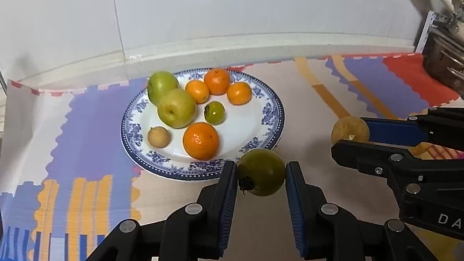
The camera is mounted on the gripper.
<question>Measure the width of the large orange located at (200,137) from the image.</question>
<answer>1.5 inches</answer>
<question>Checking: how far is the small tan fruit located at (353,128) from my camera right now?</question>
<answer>5.7 inches</answer>
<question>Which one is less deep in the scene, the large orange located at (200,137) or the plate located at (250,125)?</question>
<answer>the large orange</answer>
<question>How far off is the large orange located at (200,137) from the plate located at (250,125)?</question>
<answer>3.2 inches</answer>
